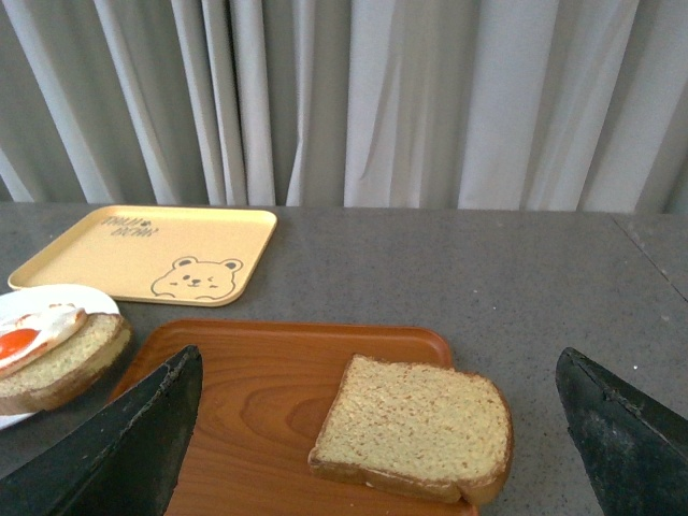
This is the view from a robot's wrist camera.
(1) Which is more close to camera, pixel column 332, row 500 or the wooden tray located at column 258, row 397?
Solution: It looks like pixel column 332, row 500 is nearer.
(2) Which is more close to camera, pixel column 187, row 335 or pixel column 310, row 287?
Solution: It looks like pixel column 187, row 335 is nearer.
(3) Which is more close to camera, pixel column 521, row 223 or pixel column 621, row 271?
Solution: It looks like pixel column 621, row 271 is nearer.
